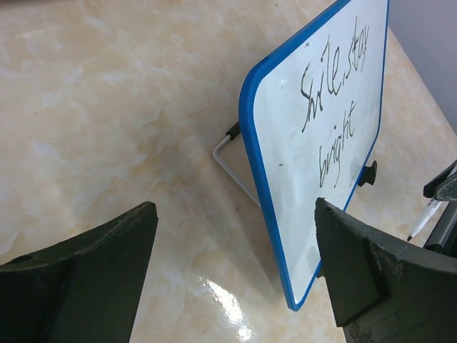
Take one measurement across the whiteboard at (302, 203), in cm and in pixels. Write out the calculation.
Real span: about 21.5 cm
Edges: (295, 309), (316, 18)
Span in pixels = sqrt((316 - 295)^2 + (309 - 18)^2) = 292 px
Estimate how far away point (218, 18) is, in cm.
34.9
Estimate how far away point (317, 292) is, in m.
0.28
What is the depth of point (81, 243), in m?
0.09
